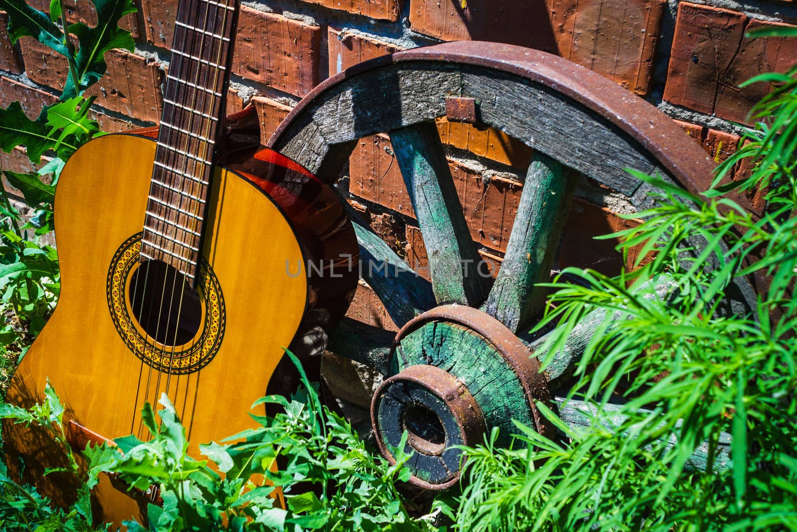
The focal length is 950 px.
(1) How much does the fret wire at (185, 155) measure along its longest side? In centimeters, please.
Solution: 6.6 cm.
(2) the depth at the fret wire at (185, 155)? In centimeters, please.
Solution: 99.5 cm.
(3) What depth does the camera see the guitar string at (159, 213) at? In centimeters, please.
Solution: 102.3 cm.
